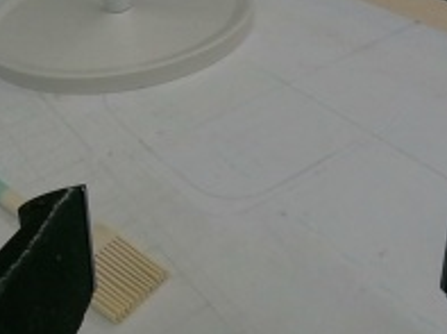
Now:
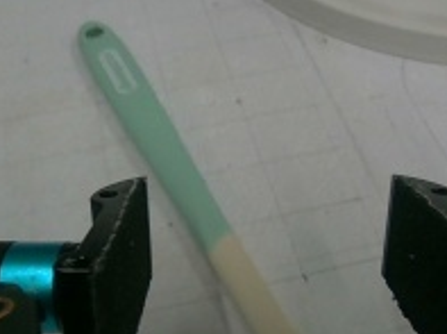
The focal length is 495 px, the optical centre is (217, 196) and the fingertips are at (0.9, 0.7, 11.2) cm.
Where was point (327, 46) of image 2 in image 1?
[60, 99]
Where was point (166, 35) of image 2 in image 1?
out of view
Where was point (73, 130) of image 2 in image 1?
out of view
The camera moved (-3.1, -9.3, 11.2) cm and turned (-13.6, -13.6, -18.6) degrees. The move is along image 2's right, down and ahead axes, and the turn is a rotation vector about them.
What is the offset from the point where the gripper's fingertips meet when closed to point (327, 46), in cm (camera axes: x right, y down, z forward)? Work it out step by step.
In image 1: (60, 99)
Lens distortion: small
Without the rotation = (60, 99) rotated by (13.6, 13.6, 18.6) degrees = (233, -53)
Disparity in y = -53 − 46 = -99 px
Pixels from centre = -53 − 196 = -249 px
Depth = (focal length × move down − pixels from centre × move ahead) ÷ disparity = (495 × (-9.3) − (-249) × 11.2) ÷ (-99) = (-4603.5 − (-2788.8)) ÷ (-99) = -1814.7 ÷ (-99) = 18.3 cm
Right of the camera = (x − centre x) × depth ÷ focal length = (327 − 217) × 18.3 ÷ 495 = 4.1 cm
Down from the camera = (y − centre y) × depth ÷ focal length = (46 − 196) × 18.3 ÷ 495 = -5.5 cm
Offset = (right, down, depth) − fingertips = (4.1, -5.5, 18.3) − (0.9, 0.7, 11.2) = (3.2, -6.2, 7.1) cm
Between the fingers? no
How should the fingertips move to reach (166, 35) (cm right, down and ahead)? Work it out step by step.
In image 1: out of view, so can't triangulate
Estimated depth ≈ 18.6 cm
Right of the camera = (x − centre x) × depth ÷ focal length = (166 − 217) × 18.6 ÷ 495 = -1.9 cm
Down from the camera = (y − centre y) × depth ÷ focal length = (35 − 196) × 18.6 ÷ 495 = -6.0 cm
Offset = (right, down, depth) − fingertips = (-1.9, -6.0, 18.6) − (0.9, 0.7, 11.2) = (-2.8, -6.7, 7.4) cm
Between the fingers? no
